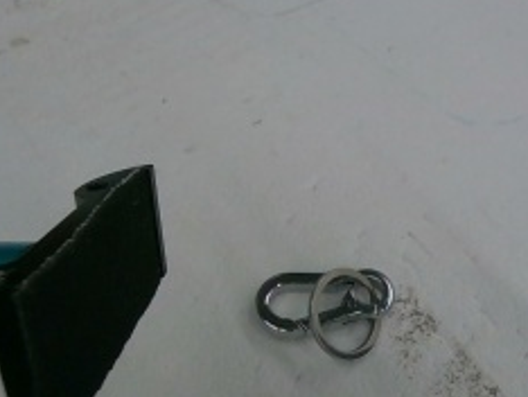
How wide do my fingers need to spread to hold the metal clip?
1: 2.5 cm
2: 1.4 cm
3: 0.7 cm
1
Please tell me the depth of the metal clip as seen from the camera.
1: 9.5 cm
2: 16.8 cm
2
How long is the metal clip in reality?
1: 18.3 cm
2: 9.0 cm
3: 2.2 cm
4: 4.4 cm
4
